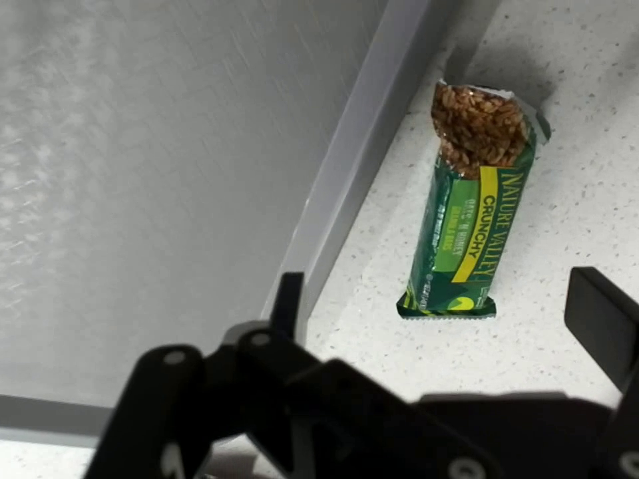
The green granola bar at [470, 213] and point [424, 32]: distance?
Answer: ~84mm
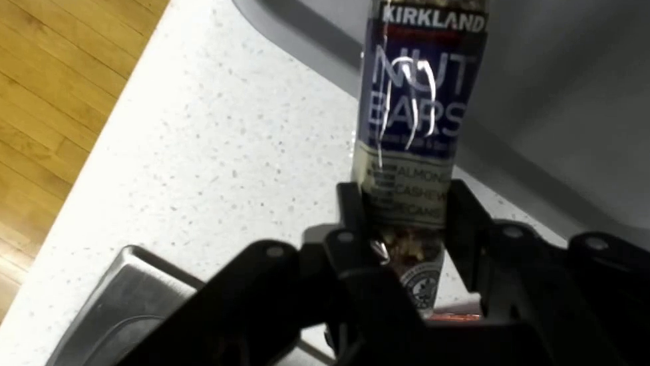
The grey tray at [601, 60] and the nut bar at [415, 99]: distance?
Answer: ~133mm
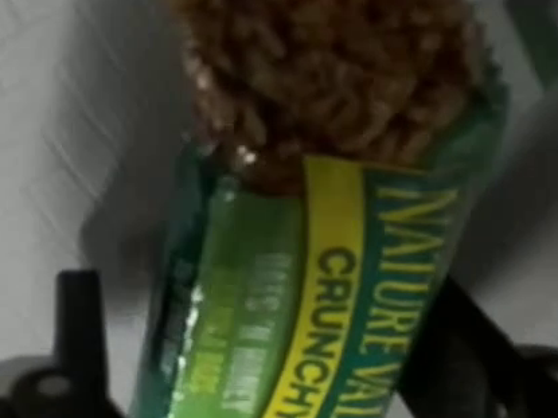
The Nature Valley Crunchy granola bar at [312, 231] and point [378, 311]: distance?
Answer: ~17mm
